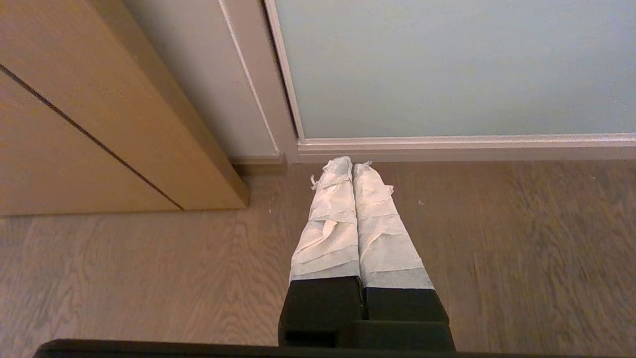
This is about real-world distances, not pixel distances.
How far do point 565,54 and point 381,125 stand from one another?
34.0 centimetres

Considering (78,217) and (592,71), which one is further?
(78,217)

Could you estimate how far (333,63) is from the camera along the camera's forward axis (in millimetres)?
551

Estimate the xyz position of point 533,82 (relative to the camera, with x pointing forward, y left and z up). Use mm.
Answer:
(582, -394, 184)

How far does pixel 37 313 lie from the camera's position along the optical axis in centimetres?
72.6

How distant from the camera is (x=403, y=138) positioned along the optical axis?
2.522 feet

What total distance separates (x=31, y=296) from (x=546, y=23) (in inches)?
45.38

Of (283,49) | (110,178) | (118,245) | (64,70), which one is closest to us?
(64,70)

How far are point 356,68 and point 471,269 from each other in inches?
19.17

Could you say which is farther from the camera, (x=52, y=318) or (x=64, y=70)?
(x=52, y=318)

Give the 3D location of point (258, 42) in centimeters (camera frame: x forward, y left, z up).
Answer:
(48.3, 8.9, 21.3)

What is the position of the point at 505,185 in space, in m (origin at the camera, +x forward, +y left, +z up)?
(0.772, -0.450, -0.004)

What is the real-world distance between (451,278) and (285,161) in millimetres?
469

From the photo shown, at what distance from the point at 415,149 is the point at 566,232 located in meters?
0.378

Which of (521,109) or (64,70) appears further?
(521,109)

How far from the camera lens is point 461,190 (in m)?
0.775

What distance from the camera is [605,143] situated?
73.6 cm

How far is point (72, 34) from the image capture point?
1.053 ft

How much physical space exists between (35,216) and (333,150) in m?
0.789

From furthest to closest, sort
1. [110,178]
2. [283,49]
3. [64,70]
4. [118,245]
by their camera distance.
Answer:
[118,245]
[110,178]
[283,49]
[64,70]

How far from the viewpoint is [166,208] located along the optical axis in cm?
76.9

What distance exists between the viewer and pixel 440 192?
2.547ft

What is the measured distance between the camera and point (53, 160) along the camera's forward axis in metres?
0.556
